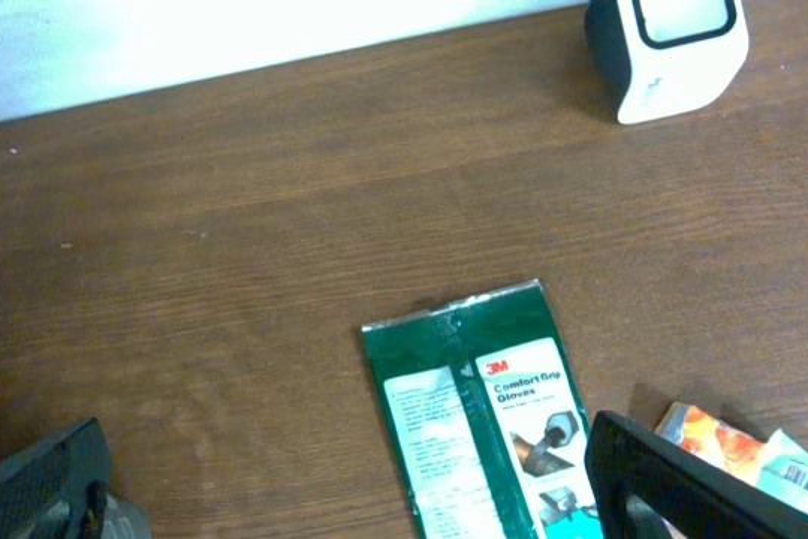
jaw tip to the barcode at <795, 473> distance: 36.3 centimeters.
